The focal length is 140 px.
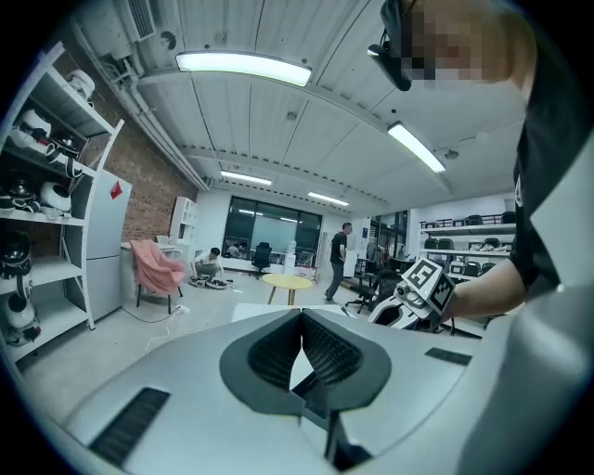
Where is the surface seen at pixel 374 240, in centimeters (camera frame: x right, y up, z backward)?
(299.6, -7.4, -524.5)

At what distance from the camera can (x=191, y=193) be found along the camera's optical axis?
3731 millimetres

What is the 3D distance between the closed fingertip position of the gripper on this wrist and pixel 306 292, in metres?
3.709

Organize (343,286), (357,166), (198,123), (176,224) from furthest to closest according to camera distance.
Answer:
(343,286), (176,224), (357,166), (198,123)

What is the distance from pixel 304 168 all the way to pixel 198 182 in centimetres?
313.0

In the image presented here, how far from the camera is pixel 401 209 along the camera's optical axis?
12.886 ft

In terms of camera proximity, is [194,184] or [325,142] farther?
[194,184]

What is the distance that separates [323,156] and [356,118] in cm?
130.9

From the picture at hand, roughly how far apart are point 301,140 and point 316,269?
390.9 centimetres

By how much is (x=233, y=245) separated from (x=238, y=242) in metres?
0.221

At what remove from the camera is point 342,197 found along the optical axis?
403.2 cm

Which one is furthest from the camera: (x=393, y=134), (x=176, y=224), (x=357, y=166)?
(x=176, y=224)

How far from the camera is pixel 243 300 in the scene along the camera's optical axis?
2501 mm

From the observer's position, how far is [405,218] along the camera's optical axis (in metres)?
4.962

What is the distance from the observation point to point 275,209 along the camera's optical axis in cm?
488.0

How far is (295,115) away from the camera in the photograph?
1.618 meters

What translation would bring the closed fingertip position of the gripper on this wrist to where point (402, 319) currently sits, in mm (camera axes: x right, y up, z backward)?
(177, -93, -90)

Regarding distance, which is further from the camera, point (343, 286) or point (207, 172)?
point (343, 286)

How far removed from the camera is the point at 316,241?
519.5cm

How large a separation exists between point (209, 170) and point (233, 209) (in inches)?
59.30

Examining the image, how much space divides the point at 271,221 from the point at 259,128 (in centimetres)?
318.9

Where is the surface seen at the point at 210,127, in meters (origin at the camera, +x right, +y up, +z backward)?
(-1.598, 1.992, -1.852)

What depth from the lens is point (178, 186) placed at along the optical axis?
9.560 feet

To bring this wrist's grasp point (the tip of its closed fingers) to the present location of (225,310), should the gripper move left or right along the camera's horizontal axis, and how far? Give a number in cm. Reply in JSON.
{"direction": "left", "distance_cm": 121.6}

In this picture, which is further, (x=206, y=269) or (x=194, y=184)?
(x=194, y=184)

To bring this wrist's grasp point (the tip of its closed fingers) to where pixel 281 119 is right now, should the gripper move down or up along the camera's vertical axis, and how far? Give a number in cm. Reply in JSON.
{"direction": "up", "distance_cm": 184.6}

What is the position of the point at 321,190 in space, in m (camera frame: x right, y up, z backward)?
(0.663, 1.476, -4.118)
